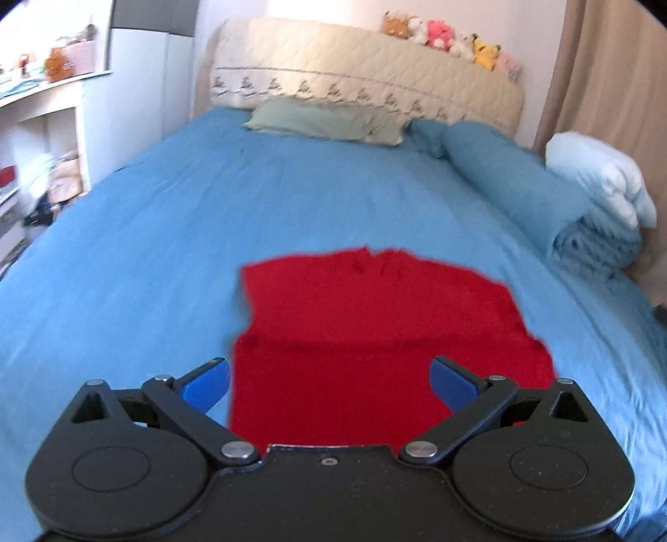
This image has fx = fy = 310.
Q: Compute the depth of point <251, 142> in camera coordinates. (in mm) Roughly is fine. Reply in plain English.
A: Close to 950 mm.
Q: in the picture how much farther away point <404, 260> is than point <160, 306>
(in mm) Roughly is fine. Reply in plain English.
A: Around 175 mm deeper.
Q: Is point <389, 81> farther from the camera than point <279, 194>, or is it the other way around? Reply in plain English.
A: Point <389, 81> is deeper.
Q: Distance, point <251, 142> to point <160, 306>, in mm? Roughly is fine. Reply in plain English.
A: I get 793 mm.
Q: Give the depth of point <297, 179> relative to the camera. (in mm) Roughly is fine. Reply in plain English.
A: Somewhere near 741 mm.
